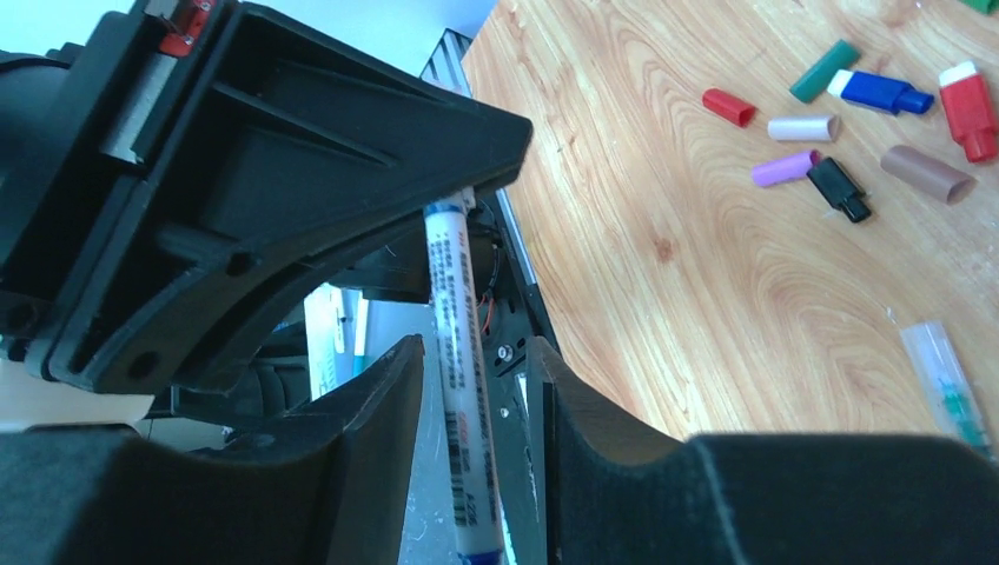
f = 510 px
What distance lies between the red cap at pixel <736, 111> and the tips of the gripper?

22.6 cm

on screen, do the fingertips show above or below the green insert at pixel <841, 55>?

below

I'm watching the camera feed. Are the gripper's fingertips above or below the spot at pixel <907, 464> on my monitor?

above

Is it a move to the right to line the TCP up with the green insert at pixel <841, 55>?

yes

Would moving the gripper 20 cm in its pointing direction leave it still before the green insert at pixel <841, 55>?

no

